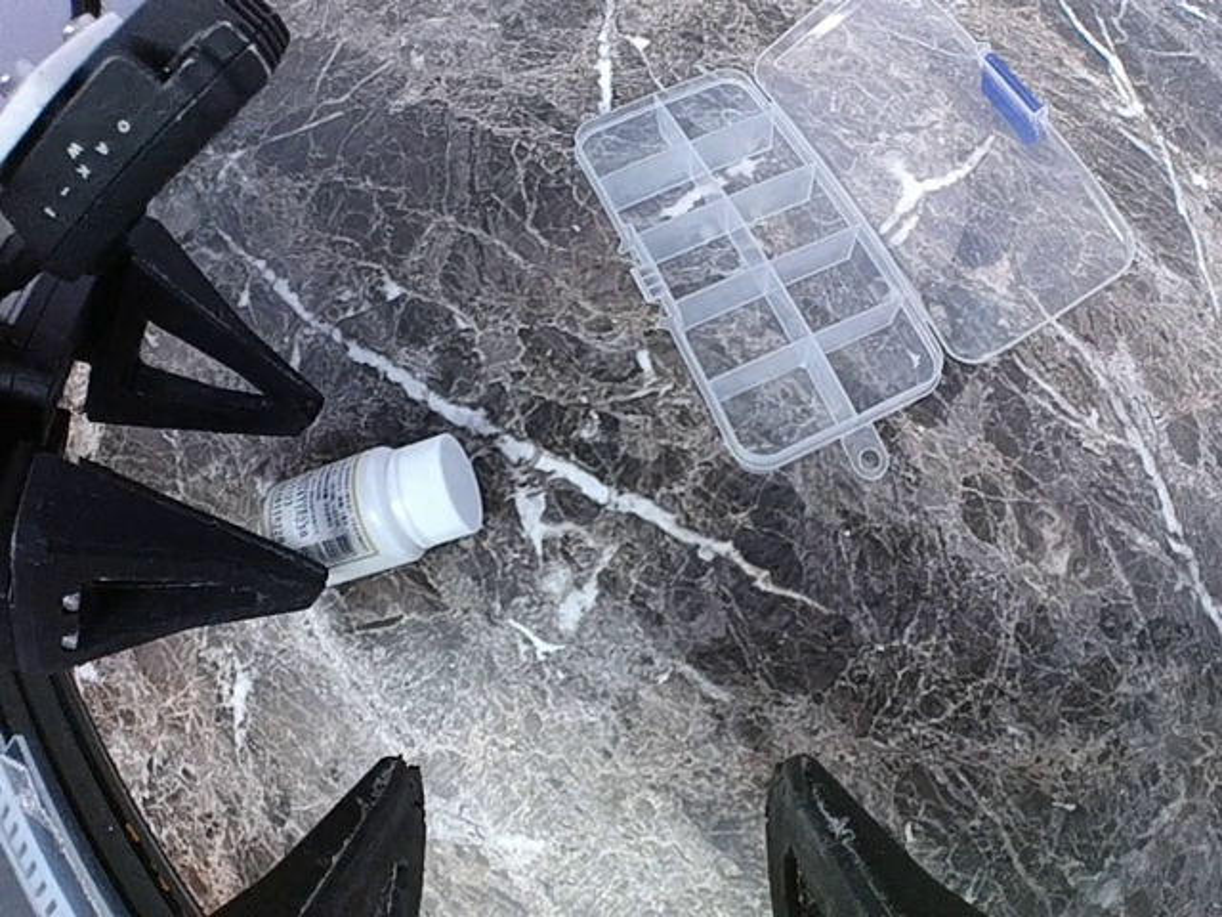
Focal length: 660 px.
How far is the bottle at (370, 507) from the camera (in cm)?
17.9
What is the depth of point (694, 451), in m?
0.184
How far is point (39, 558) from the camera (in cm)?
8.9
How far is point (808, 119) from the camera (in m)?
0.202
